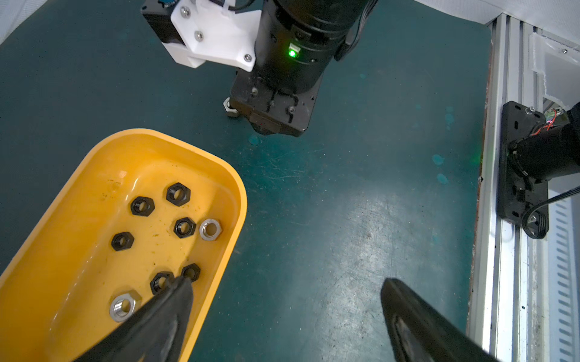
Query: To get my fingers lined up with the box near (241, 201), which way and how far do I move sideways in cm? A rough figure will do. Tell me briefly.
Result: My estimate is 4 cm left.
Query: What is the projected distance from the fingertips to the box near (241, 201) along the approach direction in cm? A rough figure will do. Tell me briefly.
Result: Around 11 cm forward.
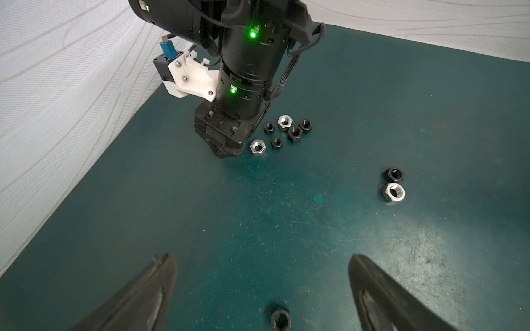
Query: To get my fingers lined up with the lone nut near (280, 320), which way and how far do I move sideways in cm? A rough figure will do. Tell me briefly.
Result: My estimate is 2 cm right.
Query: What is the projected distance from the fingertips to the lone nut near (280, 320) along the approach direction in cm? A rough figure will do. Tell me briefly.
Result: Around 5 cm forward.
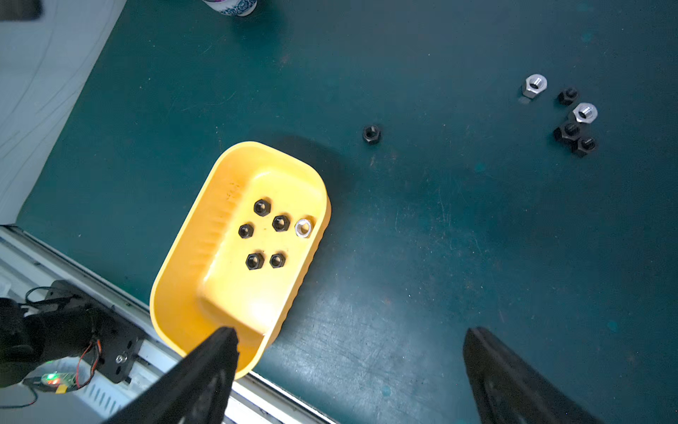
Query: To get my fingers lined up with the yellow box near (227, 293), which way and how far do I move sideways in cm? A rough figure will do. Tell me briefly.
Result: My estimate is 17 cm left.
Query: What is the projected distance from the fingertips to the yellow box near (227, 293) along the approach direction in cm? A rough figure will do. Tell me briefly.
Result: Around 19 cm forward.
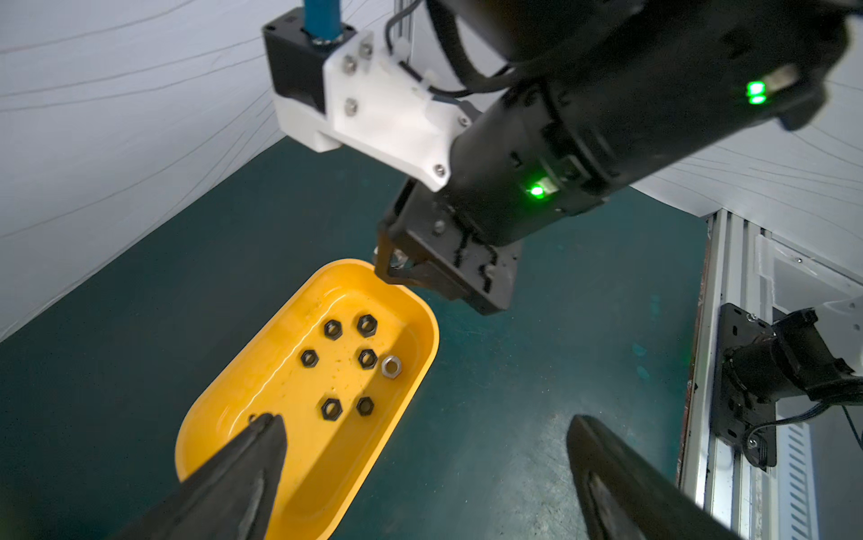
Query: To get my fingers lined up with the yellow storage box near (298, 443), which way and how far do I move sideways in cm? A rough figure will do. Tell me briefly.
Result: My estimate is 14 cm left.
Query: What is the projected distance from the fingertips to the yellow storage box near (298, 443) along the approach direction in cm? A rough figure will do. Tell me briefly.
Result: Around 14 cm forward.
